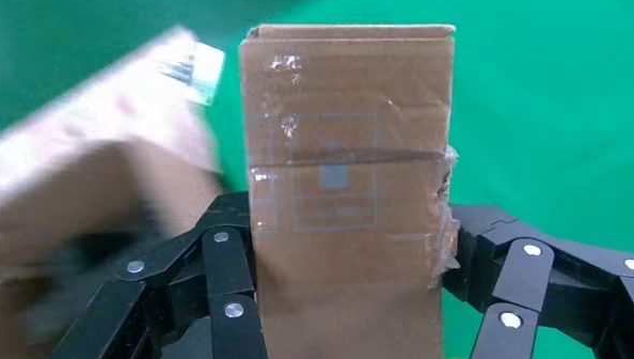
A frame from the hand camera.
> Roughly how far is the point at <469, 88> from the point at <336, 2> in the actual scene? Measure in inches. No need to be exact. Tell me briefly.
It comes to 7 inches.
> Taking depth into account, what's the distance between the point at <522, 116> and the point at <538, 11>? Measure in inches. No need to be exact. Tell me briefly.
5 inches or so.
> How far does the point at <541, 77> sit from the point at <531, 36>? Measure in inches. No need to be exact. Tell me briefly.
Looks like 2 inches.
